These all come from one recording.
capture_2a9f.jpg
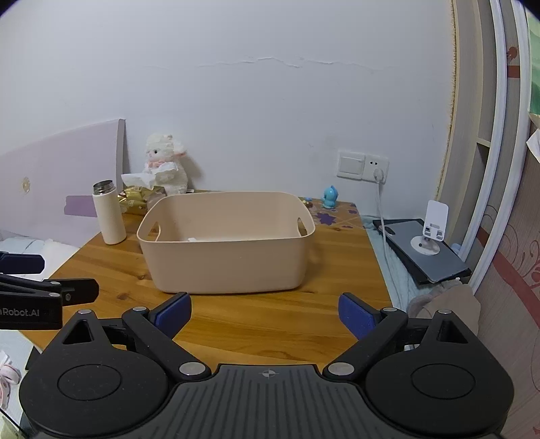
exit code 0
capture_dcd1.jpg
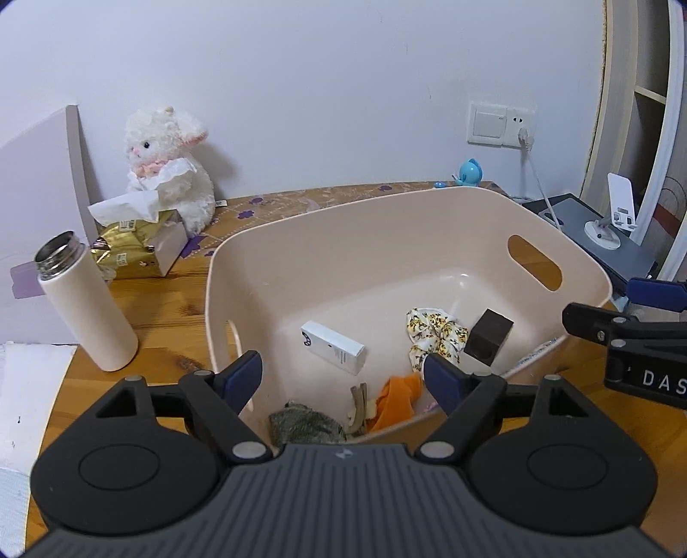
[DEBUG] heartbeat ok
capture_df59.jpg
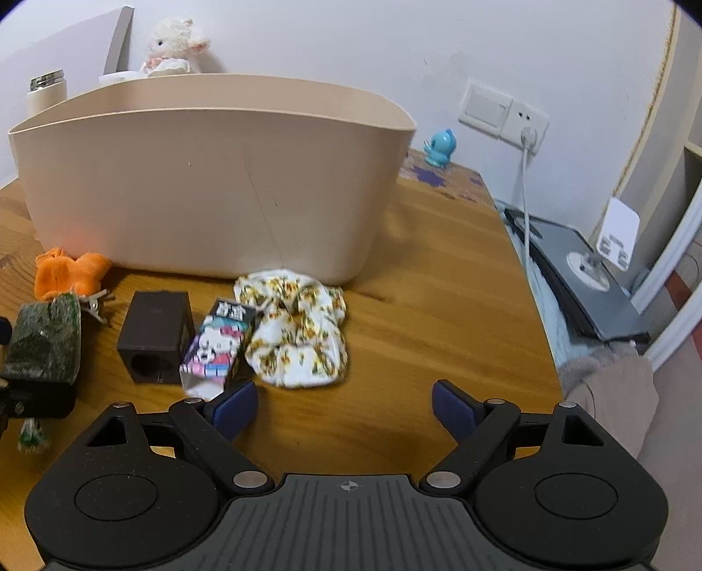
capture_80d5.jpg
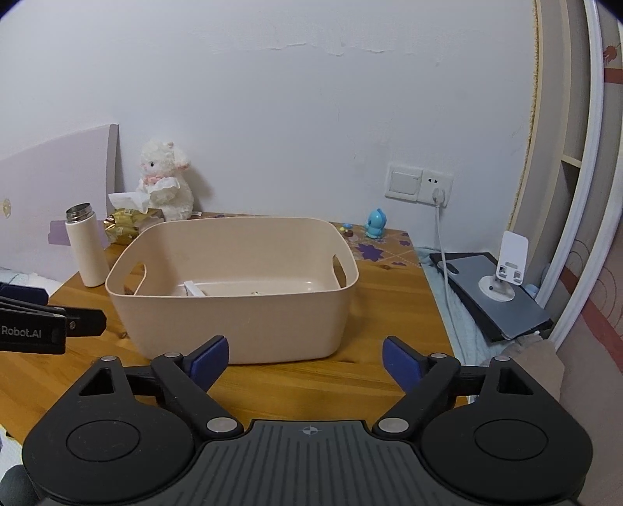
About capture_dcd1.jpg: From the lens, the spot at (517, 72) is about 49.1 cm away.
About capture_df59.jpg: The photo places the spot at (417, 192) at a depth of 41.0 cm.
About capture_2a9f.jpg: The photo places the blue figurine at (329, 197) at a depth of 76.3 cm.
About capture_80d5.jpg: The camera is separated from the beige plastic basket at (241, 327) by 29.6 cm.
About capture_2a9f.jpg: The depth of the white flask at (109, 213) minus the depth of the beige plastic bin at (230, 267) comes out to 13.0 cm.
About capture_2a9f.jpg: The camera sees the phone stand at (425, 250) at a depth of 64.4 cm.
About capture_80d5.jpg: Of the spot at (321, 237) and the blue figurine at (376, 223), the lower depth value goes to the spot at (321, 237).
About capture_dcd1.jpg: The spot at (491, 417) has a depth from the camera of 7.6 cm.
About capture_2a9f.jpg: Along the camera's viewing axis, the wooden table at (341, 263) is 52.8 cm out.
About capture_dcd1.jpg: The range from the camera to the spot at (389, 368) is 29.1 cm.
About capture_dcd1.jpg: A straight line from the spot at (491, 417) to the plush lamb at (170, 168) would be 51.9 cm long.
